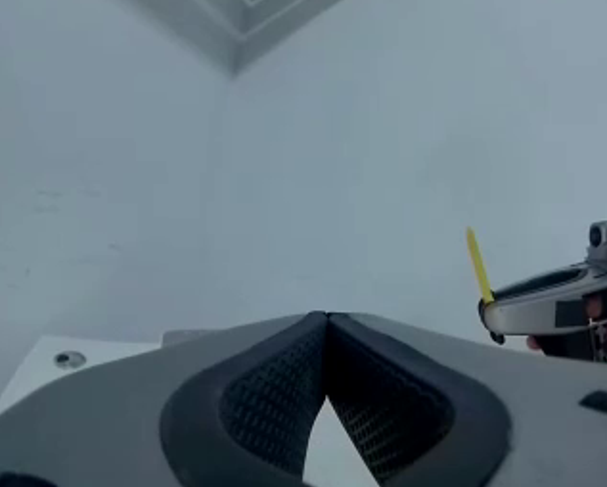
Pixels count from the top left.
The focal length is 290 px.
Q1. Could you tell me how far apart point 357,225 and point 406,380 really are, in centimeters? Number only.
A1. 81.8

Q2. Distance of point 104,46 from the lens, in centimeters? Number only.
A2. 51.0

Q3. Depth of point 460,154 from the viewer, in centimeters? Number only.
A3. 74.2

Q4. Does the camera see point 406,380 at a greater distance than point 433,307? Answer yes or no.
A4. No

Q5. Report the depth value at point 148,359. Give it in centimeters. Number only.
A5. 7.4

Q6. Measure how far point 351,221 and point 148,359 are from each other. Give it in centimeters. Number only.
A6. 83.0

